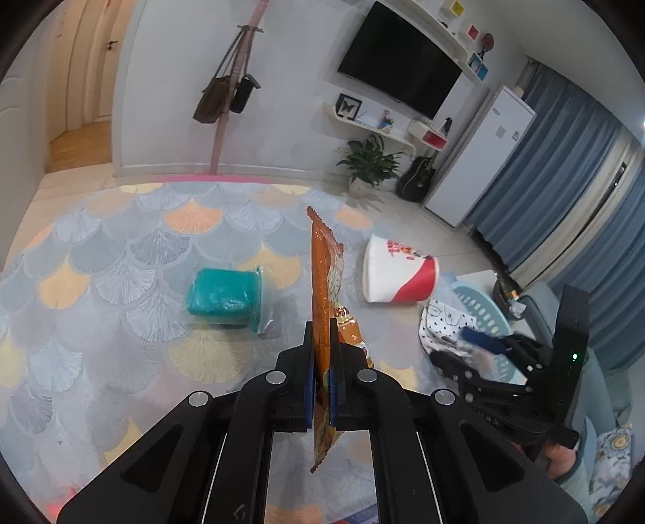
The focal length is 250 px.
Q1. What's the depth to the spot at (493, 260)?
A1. About 241.0 centimeters

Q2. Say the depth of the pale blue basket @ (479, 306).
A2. About 52.2 centimeters

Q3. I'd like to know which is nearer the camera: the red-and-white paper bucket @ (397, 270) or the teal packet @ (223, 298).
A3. The teal packet

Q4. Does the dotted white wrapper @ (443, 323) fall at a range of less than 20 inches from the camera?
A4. Yep

